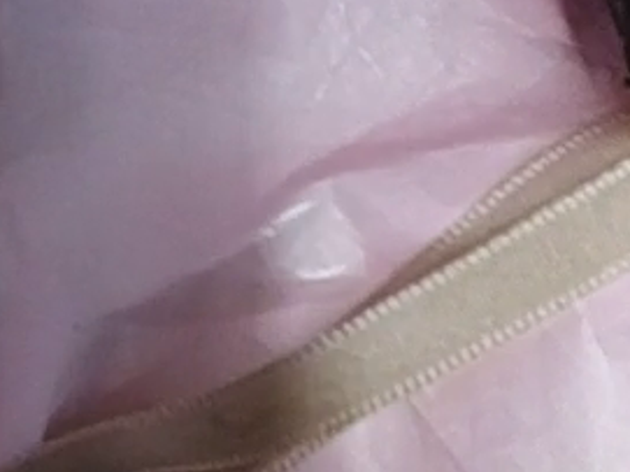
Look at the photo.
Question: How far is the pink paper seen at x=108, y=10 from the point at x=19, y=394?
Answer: 5.0 centimetres

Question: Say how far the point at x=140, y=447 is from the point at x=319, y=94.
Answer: 4.8 centimetres

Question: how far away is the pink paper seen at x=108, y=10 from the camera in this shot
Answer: 9.1 centimetres

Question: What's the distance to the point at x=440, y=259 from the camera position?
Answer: 8.5 centimetres

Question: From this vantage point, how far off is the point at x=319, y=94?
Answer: 9.0 centimetres

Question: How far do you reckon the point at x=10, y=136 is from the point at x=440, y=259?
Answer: 5.6 centimetres

